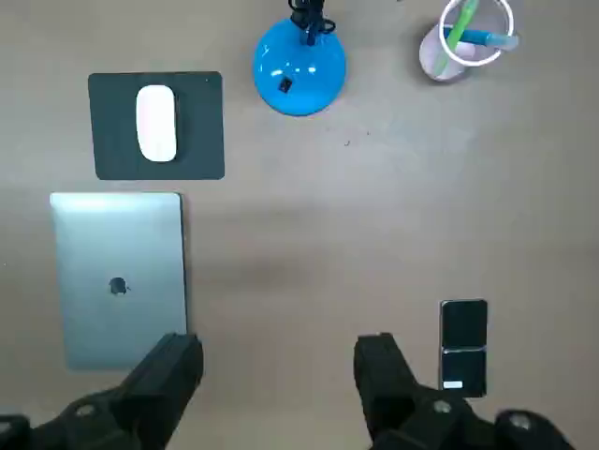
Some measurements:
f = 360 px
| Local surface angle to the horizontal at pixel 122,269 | 1 deg |
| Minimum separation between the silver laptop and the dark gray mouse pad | 2.3 cm |
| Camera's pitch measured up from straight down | 8 deg |
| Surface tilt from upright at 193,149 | 89 deg |
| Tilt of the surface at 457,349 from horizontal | 0 deg |
